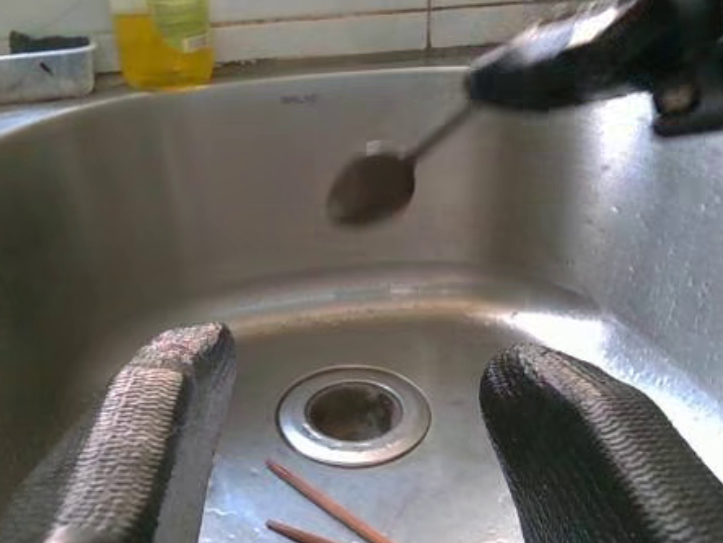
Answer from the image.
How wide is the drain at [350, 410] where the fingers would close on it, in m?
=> Maybe 0.101 meters.
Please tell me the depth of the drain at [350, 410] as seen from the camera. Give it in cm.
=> I'd estimate 46.1 centimeters.
